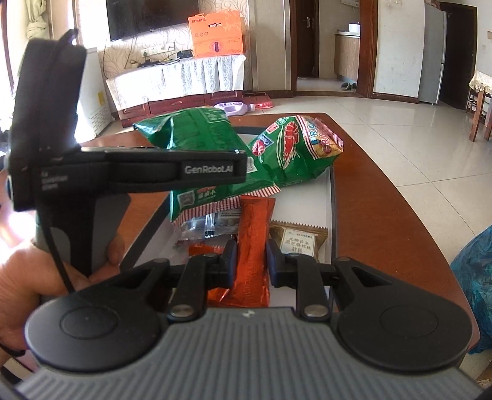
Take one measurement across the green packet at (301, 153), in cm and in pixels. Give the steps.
True size ≈ 8.6 cm
Edge pixels: (275, 122), (319, 174)
Apparent size = sqrt((319 - 275)^2 + (174 - 122)^2) = 68 px
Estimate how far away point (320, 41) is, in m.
2.93
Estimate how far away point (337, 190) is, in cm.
29.2
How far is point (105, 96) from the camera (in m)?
1.88
